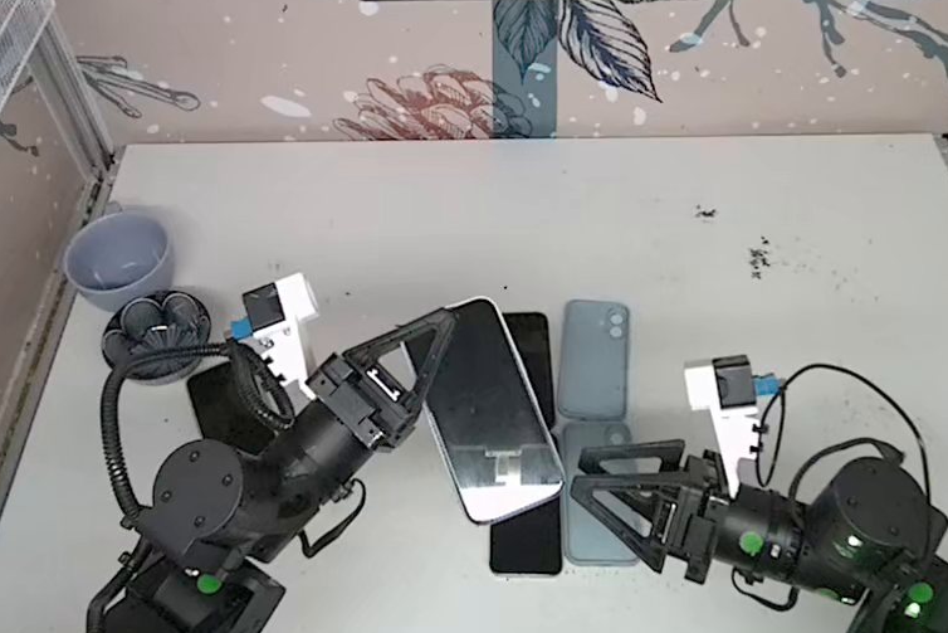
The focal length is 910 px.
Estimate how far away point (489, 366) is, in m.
0.648
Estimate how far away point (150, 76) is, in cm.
121.4
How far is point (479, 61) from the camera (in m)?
1.197
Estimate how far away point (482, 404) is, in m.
0.638
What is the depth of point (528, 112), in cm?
126.0
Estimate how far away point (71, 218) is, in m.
1.248
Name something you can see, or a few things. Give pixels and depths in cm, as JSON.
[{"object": "lavender bowl", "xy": [113, 258], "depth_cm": 108.3}]
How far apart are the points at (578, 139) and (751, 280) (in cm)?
31.7
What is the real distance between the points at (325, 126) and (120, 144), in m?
0.287
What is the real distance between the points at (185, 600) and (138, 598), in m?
0.028
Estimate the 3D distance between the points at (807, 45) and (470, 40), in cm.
43.7
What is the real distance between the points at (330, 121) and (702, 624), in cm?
78.9
